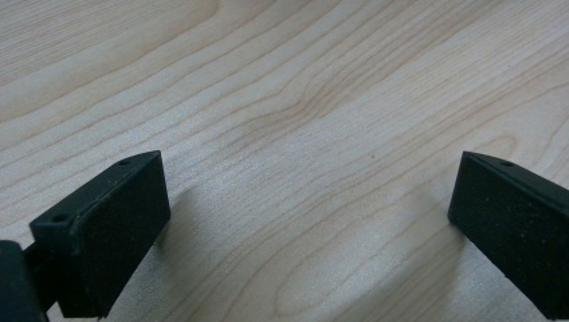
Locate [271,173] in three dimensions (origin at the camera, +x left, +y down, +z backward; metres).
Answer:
(0.004, 0.005, -0.100)

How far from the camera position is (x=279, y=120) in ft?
0.36

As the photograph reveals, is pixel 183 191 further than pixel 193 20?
No

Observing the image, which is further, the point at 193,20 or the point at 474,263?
the point at 193,20

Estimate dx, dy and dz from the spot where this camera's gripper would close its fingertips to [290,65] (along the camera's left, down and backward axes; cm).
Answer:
(0.8, -4.6, -0.8)

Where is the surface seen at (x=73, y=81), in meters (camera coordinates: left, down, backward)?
(0.085, -0.032, -0.117)

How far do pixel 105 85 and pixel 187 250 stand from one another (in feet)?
0.25

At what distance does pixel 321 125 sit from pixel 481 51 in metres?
0.08

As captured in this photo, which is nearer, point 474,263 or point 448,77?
point 474,263

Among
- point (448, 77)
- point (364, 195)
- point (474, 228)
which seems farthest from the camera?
point (448, 77)

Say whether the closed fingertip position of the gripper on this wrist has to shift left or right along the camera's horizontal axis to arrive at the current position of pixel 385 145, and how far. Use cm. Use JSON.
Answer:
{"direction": "right", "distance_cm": 2.6}

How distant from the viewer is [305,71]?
0.12 metres

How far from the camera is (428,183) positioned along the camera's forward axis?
9.9 cm

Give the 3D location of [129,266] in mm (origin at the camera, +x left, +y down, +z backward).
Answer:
(35, 24, -66)

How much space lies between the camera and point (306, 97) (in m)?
0.11

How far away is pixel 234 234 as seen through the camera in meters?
0.09

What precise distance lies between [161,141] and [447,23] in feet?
0.44

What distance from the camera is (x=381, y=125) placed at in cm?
10.8

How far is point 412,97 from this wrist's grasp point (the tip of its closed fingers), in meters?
0.05

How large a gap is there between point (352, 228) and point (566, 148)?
3.36 inches

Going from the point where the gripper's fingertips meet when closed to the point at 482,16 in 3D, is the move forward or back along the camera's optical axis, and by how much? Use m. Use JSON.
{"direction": "forward", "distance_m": 0.020}

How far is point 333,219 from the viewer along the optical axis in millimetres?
94

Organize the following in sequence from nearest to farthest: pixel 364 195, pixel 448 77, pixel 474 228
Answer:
1. pixel 474 228
2. pixel 364 195
3. pixel 448 77

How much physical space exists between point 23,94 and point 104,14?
0.05 meters

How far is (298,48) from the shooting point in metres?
0.12

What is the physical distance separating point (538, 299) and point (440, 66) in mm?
91

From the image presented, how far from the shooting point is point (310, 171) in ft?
0.33
